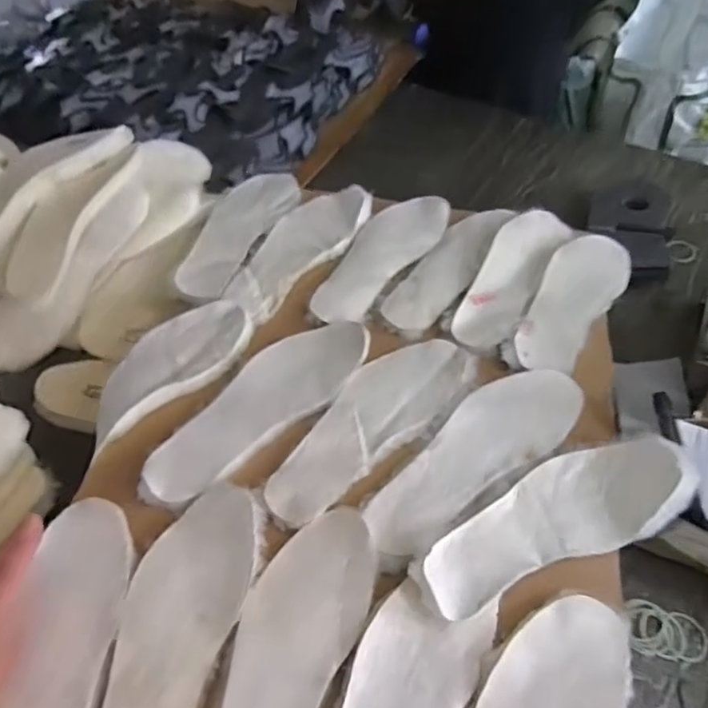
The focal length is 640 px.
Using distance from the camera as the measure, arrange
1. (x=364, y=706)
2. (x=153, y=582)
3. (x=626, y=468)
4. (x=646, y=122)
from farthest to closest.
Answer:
(x=646, y=122) > (x=626, y=468) > (x=153, y=582) > (x=364, y=706)

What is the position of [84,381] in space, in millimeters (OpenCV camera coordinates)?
(-323, 33, 768)

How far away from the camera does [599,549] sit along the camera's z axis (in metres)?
0.56

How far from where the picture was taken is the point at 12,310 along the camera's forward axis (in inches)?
31.45

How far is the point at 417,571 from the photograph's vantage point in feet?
1.70

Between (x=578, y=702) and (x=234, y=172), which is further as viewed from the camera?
(x=234, y=172)

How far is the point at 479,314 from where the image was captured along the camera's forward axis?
0.75 meters

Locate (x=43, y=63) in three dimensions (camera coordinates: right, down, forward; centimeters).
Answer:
(-57.2, -53.4, 119.9)

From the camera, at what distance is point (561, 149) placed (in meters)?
1.09

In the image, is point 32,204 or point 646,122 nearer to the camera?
point 32,204

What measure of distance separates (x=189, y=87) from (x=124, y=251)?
40.5 cm

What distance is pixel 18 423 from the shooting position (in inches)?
26.24

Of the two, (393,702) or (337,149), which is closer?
(393,702)

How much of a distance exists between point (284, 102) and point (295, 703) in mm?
909

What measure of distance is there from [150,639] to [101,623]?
4.3 cm

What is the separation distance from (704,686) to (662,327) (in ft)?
1.43

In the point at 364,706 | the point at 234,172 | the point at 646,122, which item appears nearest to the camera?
the point at 364,706

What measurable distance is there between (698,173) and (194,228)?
0.79m

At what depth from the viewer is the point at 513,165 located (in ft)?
3.48

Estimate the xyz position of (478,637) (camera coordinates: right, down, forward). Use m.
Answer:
(0.101, 0.230, 0.508)

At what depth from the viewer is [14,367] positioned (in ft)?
2.63

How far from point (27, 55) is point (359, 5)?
643mm

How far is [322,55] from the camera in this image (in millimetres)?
1163
